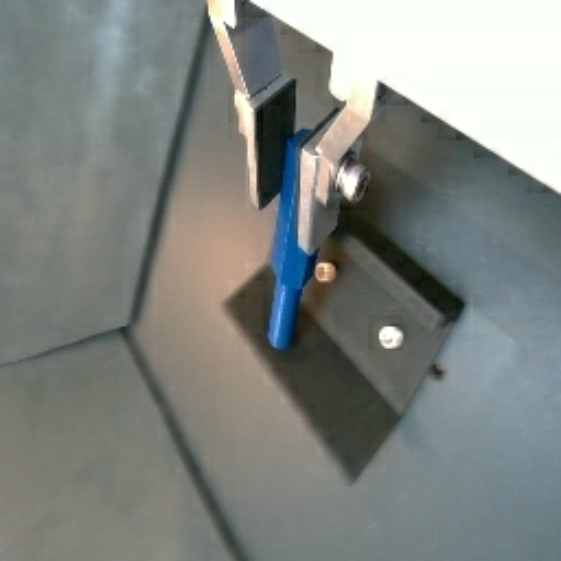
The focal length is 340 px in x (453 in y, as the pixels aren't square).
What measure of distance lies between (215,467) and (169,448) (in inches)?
2.19

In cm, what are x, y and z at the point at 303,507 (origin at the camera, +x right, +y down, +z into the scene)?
(2.1, 12.3, 24.5)

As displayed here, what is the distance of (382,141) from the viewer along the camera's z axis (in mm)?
201

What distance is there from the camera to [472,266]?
17.3 cm

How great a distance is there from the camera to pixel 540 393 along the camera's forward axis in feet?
0.513

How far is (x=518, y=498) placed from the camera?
0.535ft

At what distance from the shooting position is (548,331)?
0.154m

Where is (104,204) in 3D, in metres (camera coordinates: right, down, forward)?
(-0.173, -0.057, 0.344)

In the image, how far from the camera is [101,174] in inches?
13.19

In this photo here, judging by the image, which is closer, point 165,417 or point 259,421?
point 259,421

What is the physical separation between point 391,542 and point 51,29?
0.399m

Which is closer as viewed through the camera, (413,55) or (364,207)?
(413,55)

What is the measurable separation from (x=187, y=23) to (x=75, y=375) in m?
0.305

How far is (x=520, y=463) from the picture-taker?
16.2cm

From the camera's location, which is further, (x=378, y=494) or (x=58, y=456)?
(x=58, y=456)

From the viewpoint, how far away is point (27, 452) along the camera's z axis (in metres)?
0.354

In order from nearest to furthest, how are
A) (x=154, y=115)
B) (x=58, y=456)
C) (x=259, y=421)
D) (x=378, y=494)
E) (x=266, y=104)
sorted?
(x=266, y=104) → (x=378, y=494) → (x=259, y=421) → (x=154, y=115) → (x=58, y=456)

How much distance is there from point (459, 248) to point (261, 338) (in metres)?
0.121

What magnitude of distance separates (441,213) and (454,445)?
0.305ft

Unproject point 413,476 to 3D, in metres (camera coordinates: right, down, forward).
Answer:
(0.080, 0.085, 0.195)

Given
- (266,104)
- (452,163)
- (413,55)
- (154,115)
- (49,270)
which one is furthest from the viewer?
(49,270)

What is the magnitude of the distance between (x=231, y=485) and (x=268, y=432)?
63mm

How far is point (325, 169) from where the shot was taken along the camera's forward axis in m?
0.114
